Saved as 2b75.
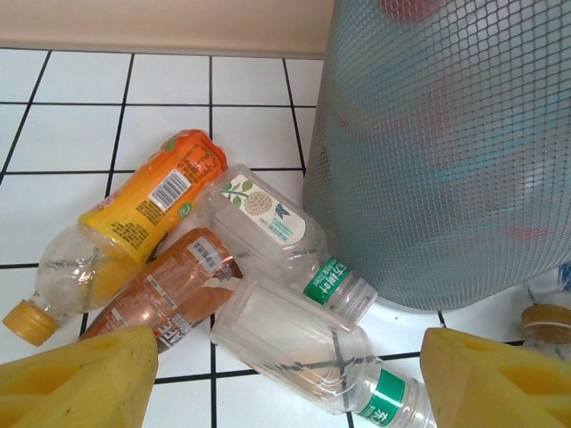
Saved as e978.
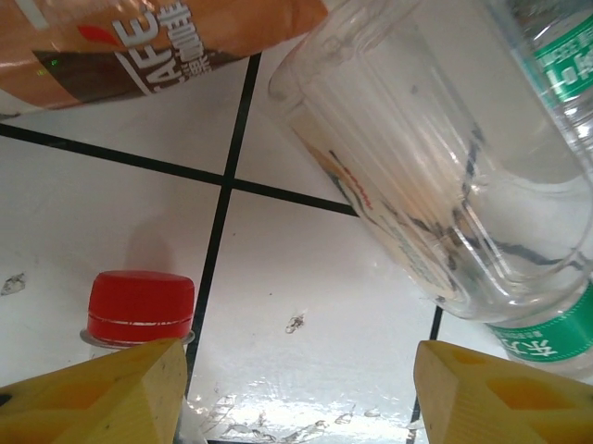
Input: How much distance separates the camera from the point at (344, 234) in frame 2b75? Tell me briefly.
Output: Maybe 28.2 cm.
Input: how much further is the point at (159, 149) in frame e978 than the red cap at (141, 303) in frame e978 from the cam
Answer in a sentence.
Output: My estimate is 2.8 cm.
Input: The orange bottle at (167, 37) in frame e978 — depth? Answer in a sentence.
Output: It's 8.9 cm away.
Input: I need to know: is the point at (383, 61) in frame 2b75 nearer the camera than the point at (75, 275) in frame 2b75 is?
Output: yes
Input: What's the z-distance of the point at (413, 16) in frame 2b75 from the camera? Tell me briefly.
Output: 14.7 cm.
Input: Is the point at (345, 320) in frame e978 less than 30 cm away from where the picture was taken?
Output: yes
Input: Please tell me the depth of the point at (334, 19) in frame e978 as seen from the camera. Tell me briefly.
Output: 10.0 cm from the camera.
